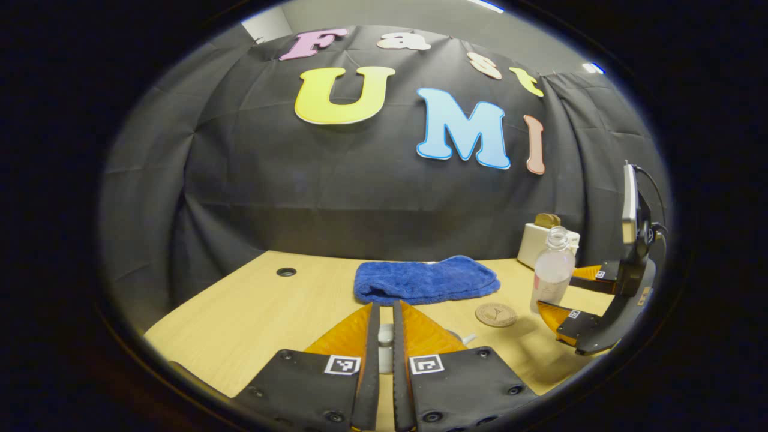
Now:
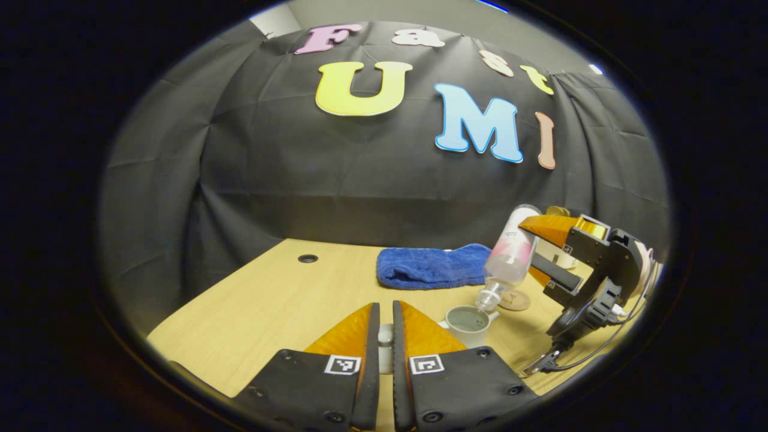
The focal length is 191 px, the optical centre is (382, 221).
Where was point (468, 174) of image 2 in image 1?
[452, 183]
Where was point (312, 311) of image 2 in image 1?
[284, 328]
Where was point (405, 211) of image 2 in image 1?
[385, 222]
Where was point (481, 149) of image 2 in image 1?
[465, 155]
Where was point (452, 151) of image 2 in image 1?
[434, 159]
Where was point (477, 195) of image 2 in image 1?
[462, 204]
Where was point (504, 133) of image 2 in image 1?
[491, 138]
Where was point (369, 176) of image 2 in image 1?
[348, 187]
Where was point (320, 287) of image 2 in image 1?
[294, 303]
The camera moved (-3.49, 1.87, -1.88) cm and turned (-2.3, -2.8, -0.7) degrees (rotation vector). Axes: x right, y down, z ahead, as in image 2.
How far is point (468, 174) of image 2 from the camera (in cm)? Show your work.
Same point in image 1: (452, 183)
Lens distortion: too large to triangulate
Depth ≈ 60.3 cm
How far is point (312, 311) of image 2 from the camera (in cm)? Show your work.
Same point in image 1: (284, 328)
Lens distortion: too large to triangulate
Depth ≈ 28.4 cm
